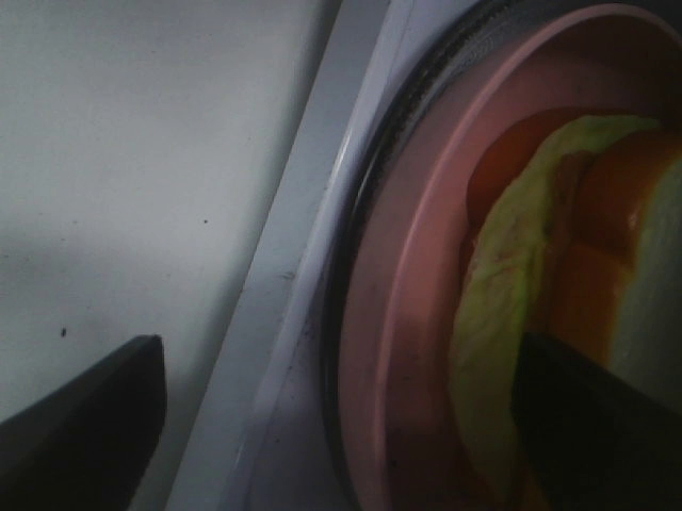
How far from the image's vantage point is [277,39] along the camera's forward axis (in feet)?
0.618

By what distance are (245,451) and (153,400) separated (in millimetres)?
52

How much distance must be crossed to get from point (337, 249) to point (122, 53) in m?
0.087

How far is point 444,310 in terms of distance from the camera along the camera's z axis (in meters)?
0.172

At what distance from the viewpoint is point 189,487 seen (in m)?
0.163

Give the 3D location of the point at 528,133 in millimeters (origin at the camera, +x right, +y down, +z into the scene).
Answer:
(60, -33, 171)

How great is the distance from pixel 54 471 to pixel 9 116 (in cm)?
11.0

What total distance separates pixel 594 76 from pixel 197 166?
0.474ft

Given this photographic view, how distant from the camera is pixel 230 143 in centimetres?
18.5

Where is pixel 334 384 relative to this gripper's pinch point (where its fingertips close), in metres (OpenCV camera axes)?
(-0.002, 0.012, 0.034)

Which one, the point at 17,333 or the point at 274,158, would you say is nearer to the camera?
the point at 17,333

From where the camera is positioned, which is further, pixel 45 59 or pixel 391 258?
pixel 45 59

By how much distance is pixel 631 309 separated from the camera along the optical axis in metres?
0.158

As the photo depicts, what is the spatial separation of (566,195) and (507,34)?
0.054m

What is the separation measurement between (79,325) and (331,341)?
0.079 metres

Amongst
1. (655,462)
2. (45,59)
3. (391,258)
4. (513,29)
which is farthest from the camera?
(513,29)

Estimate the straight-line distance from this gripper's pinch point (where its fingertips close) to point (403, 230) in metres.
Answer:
0.035

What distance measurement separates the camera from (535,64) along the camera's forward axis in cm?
17.5

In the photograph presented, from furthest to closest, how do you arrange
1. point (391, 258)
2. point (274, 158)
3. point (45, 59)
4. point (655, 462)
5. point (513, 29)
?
point (274, 158) → point (513, 29) → point (45, 59) → point (391, 258) → point (655, 462)

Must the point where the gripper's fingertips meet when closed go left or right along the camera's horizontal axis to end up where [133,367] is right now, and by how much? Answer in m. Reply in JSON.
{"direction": "left", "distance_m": 0.039}

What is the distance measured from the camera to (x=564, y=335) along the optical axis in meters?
0.163

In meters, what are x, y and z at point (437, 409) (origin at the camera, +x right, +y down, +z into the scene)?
(0.031, 0.056, 0.172)

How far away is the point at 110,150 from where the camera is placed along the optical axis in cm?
16.3

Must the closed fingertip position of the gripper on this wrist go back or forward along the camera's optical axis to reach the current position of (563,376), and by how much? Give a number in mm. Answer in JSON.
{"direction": "back", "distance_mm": 22}

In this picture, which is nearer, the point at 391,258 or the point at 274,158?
the point at 391,258

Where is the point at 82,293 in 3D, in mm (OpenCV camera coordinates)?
(-80, 18, 165)

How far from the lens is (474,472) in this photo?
17.5 centimetres
